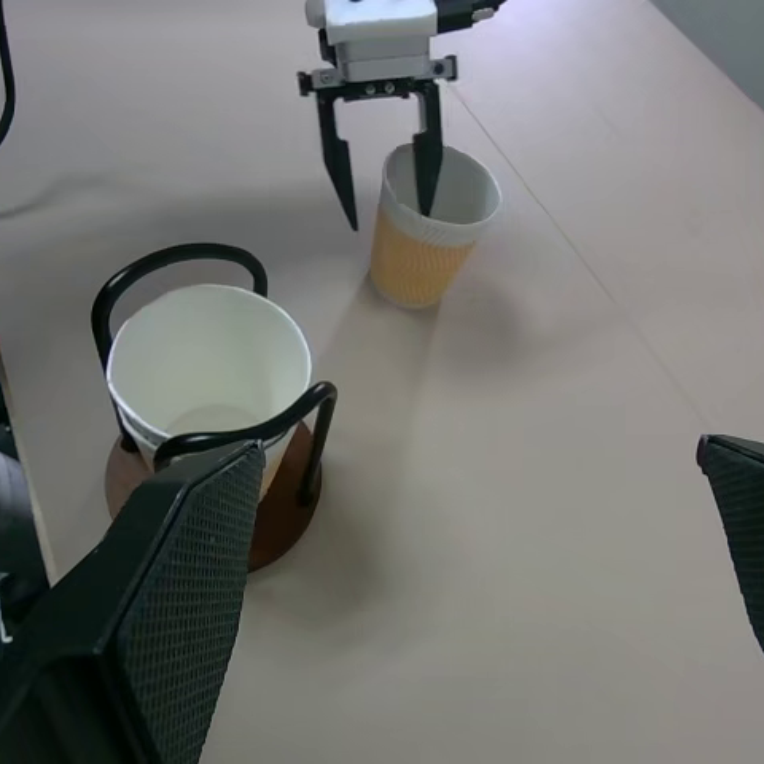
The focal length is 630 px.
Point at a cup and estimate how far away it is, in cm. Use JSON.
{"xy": [419, 253], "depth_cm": 38.4}
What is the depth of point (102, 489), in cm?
31.5
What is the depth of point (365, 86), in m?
0.342
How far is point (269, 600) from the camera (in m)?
0.309
